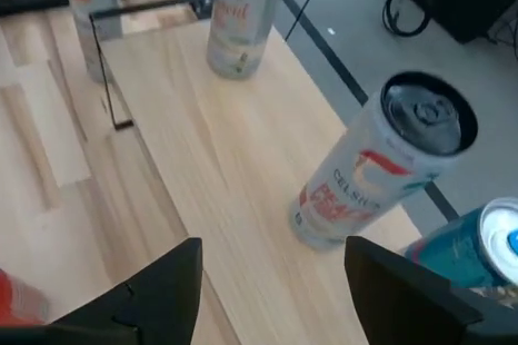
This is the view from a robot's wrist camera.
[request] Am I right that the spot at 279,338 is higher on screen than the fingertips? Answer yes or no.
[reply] No.
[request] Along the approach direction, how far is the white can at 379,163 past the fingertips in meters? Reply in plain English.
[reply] Looks like 0.094 m.
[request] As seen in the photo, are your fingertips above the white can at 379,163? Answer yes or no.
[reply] No.
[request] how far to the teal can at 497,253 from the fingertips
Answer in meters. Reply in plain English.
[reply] Around 0.143 m, I'd say.
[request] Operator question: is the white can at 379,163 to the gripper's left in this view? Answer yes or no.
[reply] no
